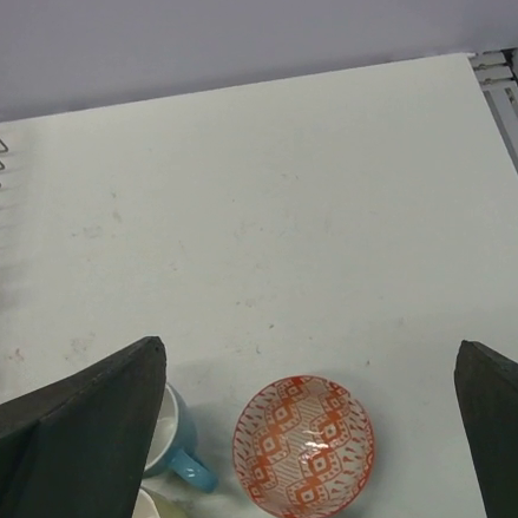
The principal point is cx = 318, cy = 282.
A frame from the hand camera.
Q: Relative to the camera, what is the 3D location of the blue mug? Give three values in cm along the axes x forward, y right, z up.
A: (38.2, -10.8, -11.6)
